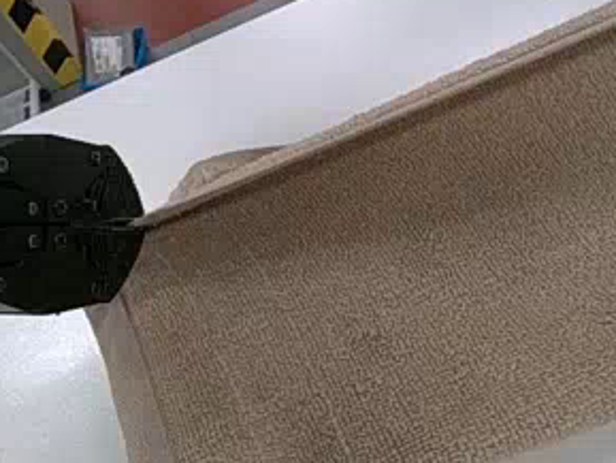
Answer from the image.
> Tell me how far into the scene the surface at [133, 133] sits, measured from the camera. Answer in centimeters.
roughly 29.0 cm
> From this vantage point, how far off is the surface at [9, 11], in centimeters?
roughly 159.2 cm
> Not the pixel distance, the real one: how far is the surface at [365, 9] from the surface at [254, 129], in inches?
roughly 4.7 in
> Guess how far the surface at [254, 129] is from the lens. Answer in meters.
roughly 0.268 m
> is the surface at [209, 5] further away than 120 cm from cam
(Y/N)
Y
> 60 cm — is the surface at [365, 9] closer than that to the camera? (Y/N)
Y
